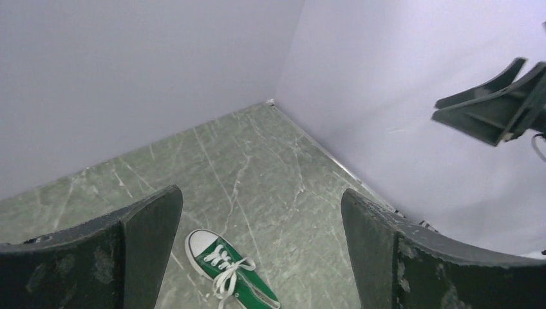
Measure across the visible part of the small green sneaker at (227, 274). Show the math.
Physical size ≈ 9.7 cm
Edge pixels: (212, 284), (251, 260)
Apparent size = sqrt((251 - 212)^2 + (284 - 260)^2) = 46 px
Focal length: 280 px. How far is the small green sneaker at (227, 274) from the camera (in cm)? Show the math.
Depth = focal length * physical size / apparent size = 280 * 9.7 / 46 = 59.0 cm
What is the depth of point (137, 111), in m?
0.719
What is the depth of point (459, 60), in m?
0.661
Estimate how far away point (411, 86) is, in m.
0.759
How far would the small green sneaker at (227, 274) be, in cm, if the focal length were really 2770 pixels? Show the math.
Depth = focal length * physical size / apparent size = 2770 * 9.7 / 46 = 584.1 cm
